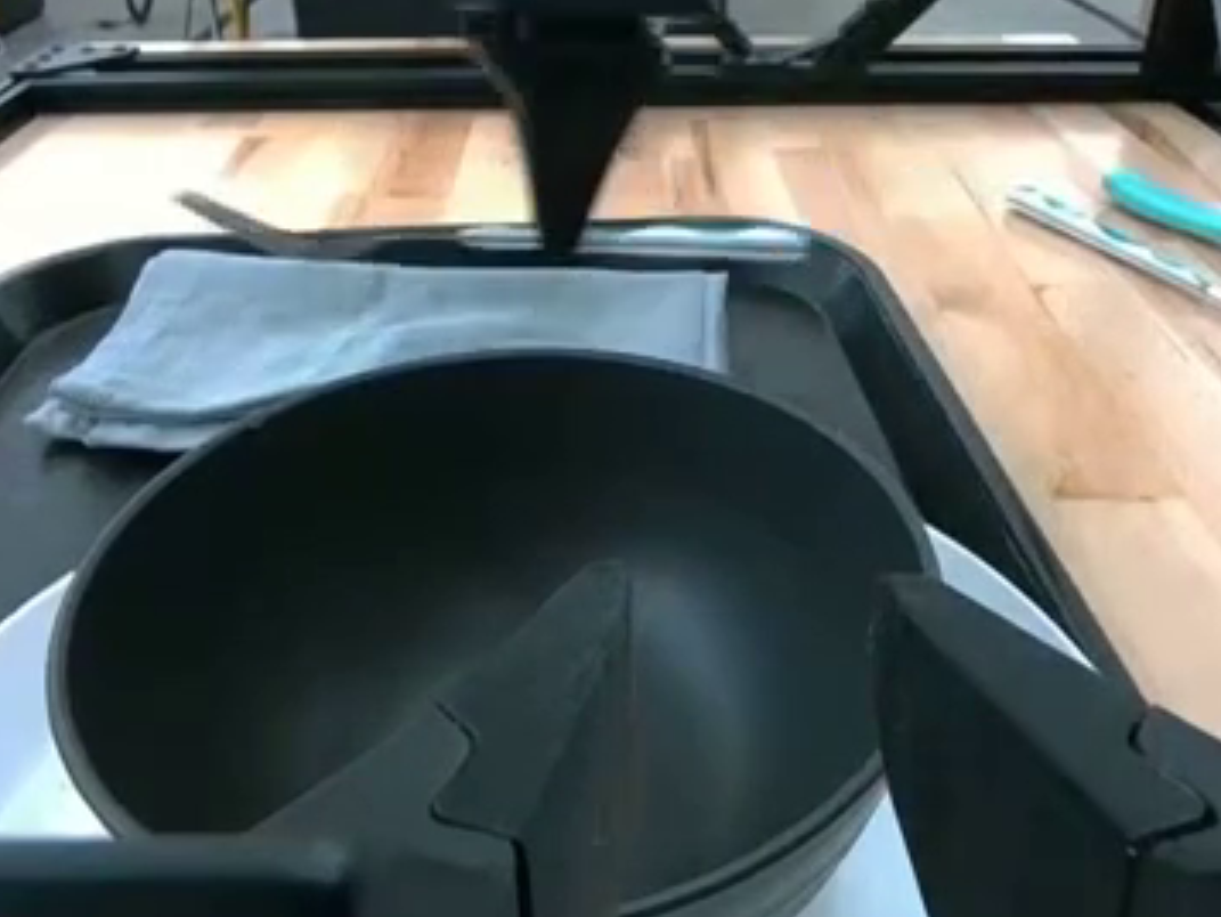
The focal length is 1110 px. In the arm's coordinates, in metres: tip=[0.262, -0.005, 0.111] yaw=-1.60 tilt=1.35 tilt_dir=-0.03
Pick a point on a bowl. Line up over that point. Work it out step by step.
Bowl: pixel (477, 597)
Where the gripper would land: below the picture
Gap right in the picture ≈ -0.052 m
Gap up in the picture ≈ 0.119 m
Picture right, in the arm's axes = (cos(yaw), sin(yaw)) = (cos(-1.60), sin(-1.60)) = (-0.029, -1.000)
Picture up, in the arm's axes = (-sin(yaw), cos(yaw)) = (1.000, -0.029)
Move = gap right × picture right + gap up × picture up = -0.052 × (-0.029, -1.000) + 0.119 × (1.000, -0.029) = (0.121, 0.049) m
Goal = tip + move = (0.262, -0.005) + (0.121, 0.049) = (0.383, 0.044) m
Distance to move = √(0.121² + 0.049²) = 0.131 m
Lined up before the move (within 0.02 m)? 0.131 ≥ 0.02, so no
